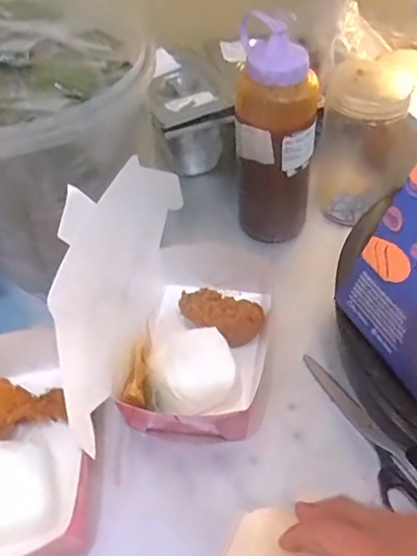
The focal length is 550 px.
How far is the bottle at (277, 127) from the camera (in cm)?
59.4
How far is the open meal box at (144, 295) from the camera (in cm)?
49.7
